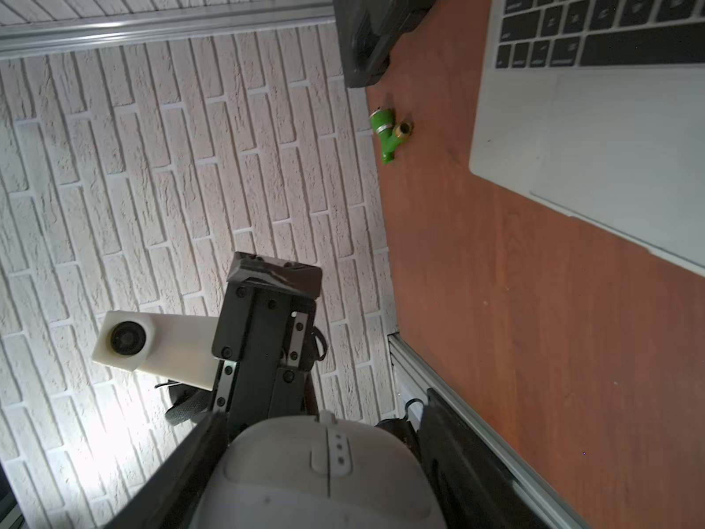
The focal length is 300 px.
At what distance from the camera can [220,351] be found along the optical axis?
0.20 metres

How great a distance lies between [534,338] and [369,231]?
1.546 feet

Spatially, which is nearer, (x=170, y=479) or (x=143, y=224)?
(x=170, y=479)

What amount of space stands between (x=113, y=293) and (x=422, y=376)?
679 mm

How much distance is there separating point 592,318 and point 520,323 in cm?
7.9

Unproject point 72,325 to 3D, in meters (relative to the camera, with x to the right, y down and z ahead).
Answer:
(-0.613, 0.125, 0.592)

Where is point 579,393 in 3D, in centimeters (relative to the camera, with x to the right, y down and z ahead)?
(19.1, 10.2, 27.5)

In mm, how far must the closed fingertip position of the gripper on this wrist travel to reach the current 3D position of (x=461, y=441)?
40

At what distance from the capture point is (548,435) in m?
0.32

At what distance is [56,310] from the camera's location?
578 mm

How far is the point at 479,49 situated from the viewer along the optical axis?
0.959 ft

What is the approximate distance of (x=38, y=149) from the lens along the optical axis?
0.53 metres

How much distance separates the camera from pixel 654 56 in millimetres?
176

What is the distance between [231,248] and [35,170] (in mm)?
405

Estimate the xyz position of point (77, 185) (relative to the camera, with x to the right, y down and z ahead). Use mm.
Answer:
(-569, -151, 557)

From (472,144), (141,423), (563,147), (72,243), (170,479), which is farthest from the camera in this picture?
(141,423)

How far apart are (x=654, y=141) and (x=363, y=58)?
403 mm

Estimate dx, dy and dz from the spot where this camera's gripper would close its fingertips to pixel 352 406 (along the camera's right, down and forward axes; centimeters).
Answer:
(0.4, 30.0, 70.0)

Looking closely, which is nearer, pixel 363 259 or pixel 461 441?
pixel 461 441

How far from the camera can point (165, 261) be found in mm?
624

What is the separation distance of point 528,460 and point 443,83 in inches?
16.29

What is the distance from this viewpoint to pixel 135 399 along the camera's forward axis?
2.151 feet

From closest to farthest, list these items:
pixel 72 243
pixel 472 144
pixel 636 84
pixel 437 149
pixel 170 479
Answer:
1. pixel 170 479
2. pixel 636 84
3. pixel 472 144
4. pixel 437 149
5. pixel 72 243

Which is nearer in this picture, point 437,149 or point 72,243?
point 437,149

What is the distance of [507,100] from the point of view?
273 mm

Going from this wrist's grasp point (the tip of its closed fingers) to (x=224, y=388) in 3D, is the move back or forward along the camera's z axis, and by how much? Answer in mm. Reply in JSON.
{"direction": "forward", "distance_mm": 109}

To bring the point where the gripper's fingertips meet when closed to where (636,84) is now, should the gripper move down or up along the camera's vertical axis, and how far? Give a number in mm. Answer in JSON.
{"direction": "up", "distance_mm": 145}
